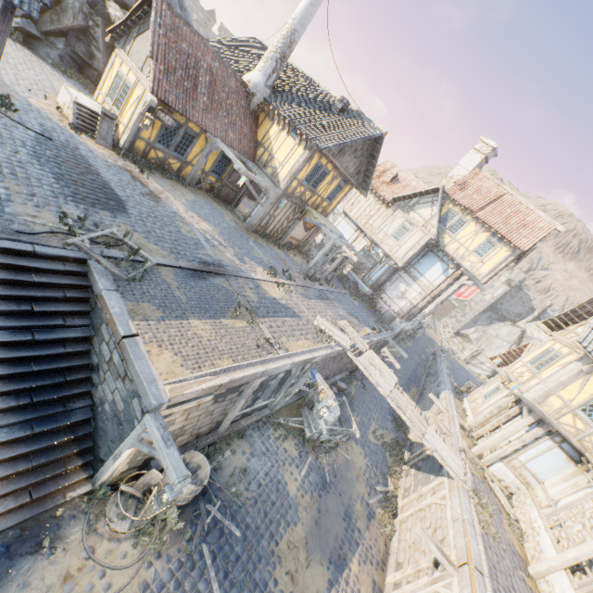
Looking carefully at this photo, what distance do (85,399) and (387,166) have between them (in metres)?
28.3

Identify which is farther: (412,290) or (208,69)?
(412,290)

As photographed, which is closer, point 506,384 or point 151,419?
point 151,419

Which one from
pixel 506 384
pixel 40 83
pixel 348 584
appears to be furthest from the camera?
pixel 506 384

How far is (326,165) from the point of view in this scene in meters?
17.0

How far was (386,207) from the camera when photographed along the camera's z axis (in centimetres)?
2523

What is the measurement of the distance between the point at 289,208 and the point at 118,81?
9.88 meters

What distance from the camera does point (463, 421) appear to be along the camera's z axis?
61.9ft

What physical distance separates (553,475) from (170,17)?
26.1 m

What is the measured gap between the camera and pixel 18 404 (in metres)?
5.81

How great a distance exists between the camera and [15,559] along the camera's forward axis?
5.38m

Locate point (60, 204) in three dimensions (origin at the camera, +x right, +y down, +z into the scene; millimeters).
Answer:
(-6350, -2483, 7984)

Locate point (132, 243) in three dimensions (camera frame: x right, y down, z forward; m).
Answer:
(-4.91, -1.60, 8.91)

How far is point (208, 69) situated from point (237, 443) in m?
16.2

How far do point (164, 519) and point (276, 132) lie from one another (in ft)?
57.7

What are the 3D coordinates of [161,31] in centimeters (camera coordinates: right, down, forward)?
(-536, -1056, 1180)

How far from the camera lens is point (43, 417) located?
6.18m

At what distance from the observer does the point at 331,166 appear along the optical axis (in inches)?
682

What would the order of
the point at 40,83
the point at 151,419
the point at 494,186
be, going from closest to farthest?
the point at 151,419, the point at 40,83, the point at 494,186

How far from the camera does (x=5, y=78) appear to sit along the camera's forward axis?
1094 centimetres

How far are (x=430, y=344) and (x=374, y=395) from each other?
57.1 ft

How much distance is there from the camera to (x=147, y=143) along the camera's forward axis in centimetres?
1343

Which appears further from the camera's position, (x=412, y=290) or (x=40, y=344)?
(x=412, y=290)
